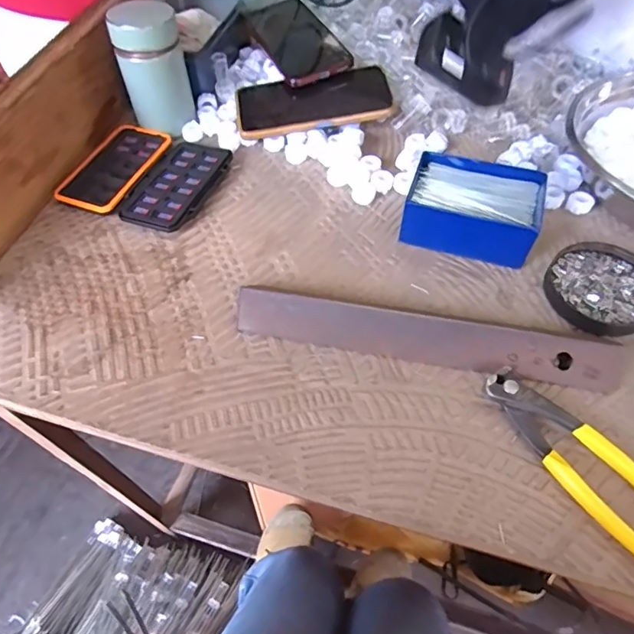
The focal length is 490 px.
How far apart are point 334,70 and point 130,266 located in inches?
12.16

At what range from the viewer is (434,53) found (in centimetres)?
43.8

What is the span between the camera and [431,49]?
1.435 ft

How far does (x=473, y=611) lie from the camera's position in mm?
870

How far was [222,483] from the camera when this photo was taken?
3.562 ft

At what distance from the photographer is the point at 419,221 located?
436 mm

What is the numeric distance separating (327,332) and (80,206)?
28.8cm

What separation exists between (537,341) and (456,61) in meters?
0.260

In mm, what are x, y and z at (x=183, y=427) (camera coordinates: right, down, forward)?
(-97, 81, 354)

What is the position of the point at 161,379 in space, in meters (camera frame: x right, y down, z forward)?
(-0.122, 0.049, 0.379)

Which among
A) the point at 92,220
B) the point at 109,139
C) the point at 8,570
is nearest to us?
the point at 92,220

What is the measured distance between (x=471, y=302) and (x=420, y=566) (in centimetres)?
75.6

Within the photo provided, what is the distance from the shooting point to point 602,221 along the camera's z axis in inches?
18.63

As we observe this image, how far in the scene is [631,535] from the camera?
304 millimetres

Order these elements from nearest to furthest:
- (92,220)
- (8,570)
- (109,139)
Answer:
1. (92,220)
2. (109,139)
3. (8,570)

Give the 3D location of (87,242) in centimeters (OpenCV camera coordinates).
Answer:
(-22.1, -7.2, 46.8)

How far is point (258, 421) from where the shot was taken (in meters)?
0.357

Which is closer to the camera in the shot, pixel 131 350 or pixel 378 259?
pixel 131 350

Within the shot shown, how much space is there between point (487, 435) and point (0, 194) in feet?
1.523

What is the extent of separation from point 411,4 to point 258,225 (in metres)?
0.418

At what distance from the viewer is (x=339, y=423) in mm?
354

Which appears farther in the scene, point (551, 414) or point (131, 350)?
point (131, 350)

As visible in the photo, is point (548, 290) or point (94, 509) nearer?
point (548, 290)
